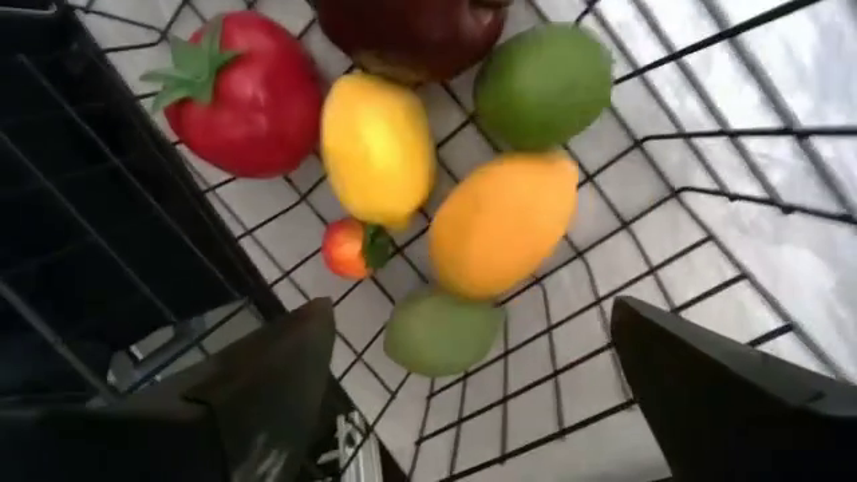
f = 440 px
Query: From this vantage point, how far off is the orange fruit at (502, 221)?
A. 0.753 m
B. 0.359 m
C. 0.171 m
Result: C.
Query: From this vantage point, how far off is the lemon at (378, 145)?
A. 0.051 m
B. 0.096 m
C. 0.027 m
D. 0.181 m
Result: D.
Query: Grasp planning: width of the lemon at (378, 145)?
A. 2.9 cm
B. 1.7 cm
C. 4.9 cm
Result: C.
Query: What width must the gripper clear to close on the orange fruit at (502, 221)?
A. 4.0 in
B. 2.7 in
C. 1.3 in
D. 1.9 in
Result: D.
